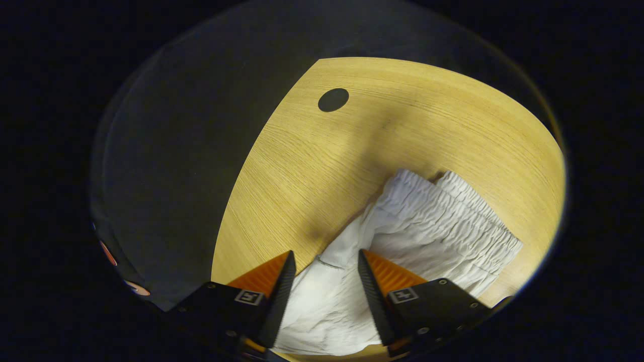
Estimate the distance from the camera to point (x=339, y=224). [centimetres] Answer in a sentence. The depth is 18.6 cm.
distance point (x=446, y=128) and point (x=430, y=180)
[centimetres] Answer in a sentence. It's about 7.7 cm.
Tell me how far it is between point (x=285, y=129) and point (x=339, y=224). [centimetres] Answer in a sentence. That's roughly 21.7 cm.
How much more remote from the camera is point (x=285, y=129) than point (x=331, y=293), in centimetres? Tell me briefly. Just about 12.2 cm.
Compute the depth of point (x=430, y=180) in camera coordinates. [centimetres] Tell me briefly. Roughly 14.1 cm from the viewpoint.
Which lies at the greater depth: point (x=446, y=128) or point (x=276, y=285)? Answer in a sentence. Point (x=446, y=128) is further.
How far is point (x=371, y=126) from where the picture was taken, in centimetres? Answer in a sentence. The depth is 19.2 cm.
